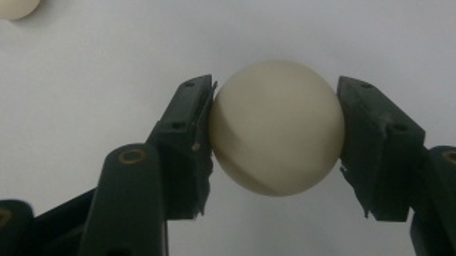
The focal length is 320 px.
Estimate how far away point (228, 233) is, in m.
0.170
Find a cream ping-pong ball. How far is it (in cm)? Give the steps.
Position in the image: (274, 127)
Edges: (277, 61), (277, 196)
Apparent size = 196 − 61 = 135 px
Real size ≈ 3.8 cm
Distance from the camera = focal length × real size / apparent size = 320 × 3.8 / 135 = 9.0 cm
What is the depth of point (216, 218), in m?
0.172
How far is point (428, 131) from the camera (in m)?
0.188
